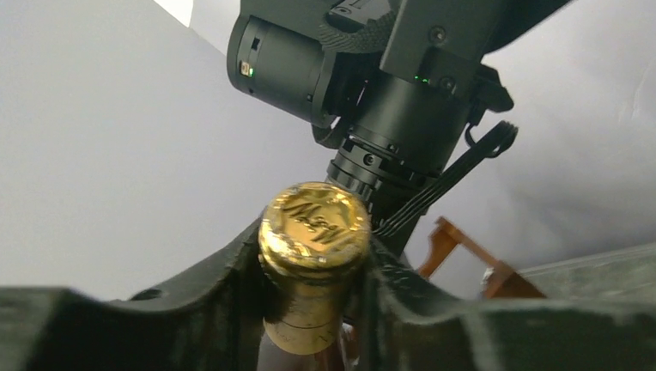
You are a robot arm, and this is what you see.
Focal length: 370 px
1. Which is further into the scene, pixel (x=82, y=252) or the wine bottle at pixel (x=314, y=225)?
pixel (x=82, y=252)
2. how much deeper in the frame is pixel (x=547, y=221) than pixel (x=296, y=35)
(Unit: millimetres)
486 mm
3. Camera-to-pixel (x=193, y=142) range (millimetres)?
734 mm
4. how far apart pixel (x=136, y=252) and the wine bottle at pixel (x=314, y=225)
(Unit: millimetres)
641 mm
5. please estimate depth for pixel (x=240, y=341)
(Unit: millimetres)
92 mm
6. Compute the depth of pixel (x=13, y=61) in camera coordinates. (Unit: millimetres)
676 mm
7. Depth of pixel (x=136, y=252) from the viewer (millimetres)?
638 mm
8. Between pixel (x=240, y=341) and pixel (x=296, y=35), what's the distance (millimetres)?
144 mm
